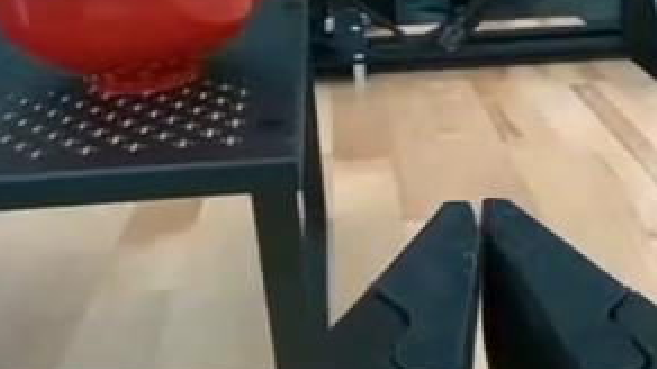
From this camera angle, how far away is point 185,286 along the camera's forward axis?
0.447m

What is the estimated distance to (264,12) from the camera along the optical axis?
0.408m

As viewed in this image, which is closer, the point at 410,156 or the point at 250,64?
the point at 250,64

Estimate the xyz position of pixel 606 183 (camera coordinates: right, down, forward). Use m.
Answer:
(0.206, 0.000, 0.523)

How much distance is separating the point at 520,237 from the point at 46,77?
0.284 metres

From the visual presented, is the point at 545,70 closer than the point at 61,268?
No

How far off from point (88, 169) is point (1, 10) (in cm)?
7.5

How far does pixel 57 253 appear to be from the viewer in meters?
0.490

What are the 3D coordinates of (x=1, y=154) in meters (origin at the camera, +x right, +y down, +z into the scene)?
(-0.109, -0.011, 0.259)

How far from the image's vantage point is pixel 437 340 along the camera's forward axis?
0.213 ft

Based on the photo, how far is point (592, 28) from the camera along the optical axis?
2.581 ft

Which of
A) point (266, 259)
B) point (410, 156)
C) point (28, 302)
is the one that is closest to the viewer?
point (266, 259)

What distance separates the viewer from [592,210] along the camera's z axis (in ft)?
1.601

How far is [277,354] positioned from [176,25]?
126mm

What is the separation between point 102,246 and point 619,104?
46.4 centimetres

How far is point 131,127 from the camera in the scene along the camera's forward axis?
0.272 m

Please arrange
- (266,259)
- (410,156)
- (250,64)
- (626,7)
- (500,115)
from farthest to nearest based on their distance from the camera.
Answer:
1. (626,7)
2. (500,115)
3. (410,156)
4. (250,64)
5. (266,259)

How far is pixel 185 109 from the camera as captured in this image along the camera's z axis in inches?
11.23

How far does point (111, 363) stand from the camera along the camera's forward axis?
0.393 m

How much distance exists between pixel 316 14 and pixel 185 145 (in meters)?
0.520

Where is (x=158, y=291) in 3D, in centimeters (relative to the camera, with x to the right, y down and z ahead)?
(-9.7, 6.1, 44.5)

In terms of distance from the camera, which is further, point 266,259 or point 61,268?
point 61,268

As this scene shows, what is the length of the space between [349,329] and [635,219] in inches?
17.89
